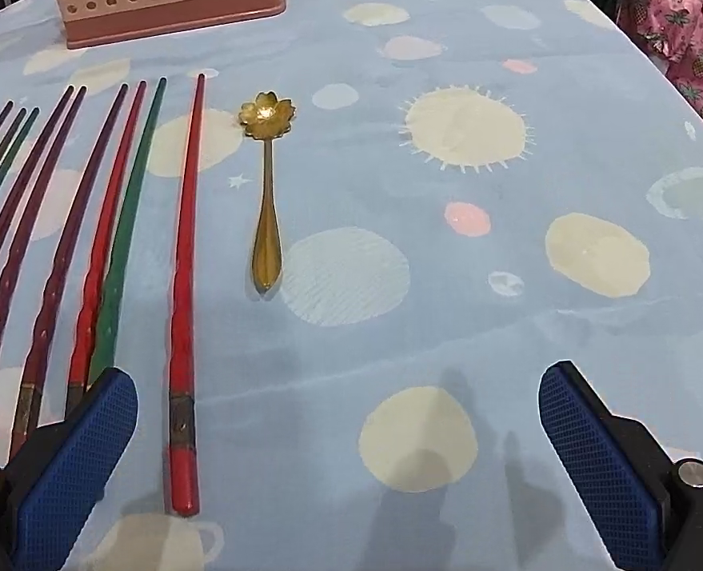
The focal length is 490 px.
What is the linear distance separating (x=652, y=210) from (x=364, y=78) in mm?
170

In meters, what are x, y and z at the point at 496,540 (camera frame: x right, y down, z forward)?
(0.041, 0.074, 0.125)

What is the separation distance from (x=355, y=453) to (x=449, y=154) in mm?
142

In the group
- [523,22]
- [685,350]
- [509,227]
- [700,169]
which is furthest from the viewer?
[523,22]

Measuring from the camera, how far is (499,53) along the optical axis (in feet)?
0.915

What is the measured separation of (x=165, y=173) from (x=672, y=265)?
0.767 ft

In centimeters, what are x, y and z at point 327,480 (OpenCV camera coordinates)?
(-0.7, 5.8, 13.9)

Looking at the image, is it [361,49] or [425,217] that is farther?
[361,49]

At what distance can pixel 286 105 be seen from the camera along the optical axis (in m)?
0.239

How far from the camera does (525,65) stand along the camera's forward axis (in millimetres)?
271

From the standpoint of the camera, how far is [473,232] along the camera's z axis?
7.60 inches

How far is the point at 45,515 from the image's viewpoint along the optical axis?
0.066 metres

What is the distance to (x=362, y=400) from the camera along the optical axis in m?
0.154

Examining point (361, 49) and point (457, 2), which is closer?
point (361, 49)

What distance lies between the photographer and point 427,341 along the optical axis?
0.165 m

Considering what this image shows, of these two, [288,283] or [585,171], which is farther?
[585,171]

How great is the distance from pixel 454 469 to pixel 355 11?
0.314 meters

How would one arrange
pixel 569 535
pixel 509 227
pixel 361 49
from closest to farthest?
1. pixel 569 535
2. pixel 509 227
3. pixel 361 49

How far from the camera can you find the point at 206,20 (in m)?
0.319

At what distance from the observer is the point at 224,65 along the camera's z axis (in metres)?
0.277

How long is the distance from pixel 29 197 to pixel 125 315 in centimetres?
10.3

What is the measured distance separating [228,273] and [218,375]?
43 mm

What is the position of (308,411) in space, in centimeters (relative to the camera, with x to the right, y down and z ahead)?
(-1.3, 4.0, 15.2)
